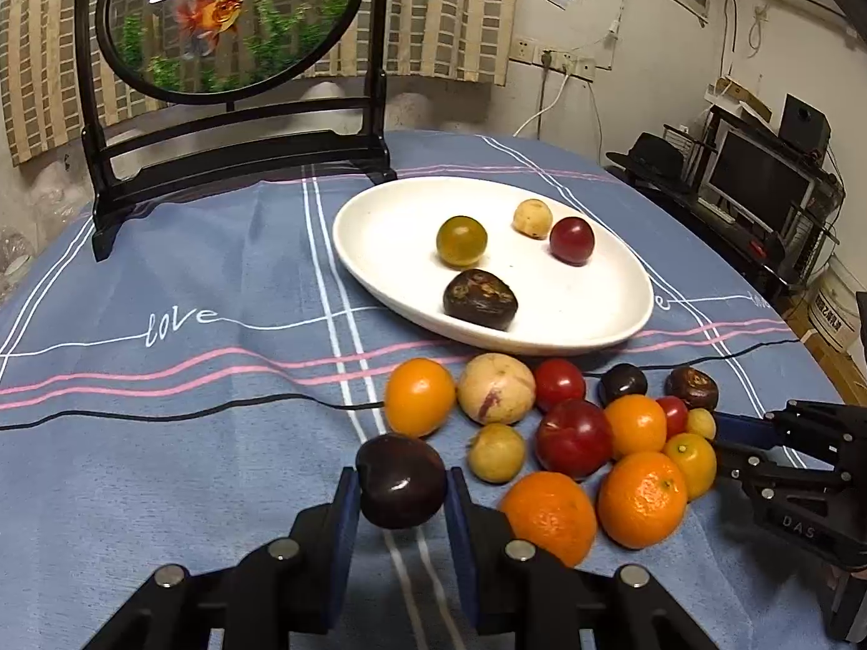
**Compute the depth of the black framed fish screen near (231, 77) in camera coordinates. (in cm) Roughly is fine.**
Approximately 29 cm.

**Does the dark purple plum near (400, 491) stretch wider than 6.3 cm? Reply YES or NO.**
NO

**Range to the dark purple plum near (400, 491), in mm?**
The dark purple plum near (400, 491) sits about 106 mm away.

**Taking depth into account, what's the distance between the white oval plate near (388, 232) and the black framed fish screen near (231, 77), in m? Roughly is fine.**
I get 0.27 m.

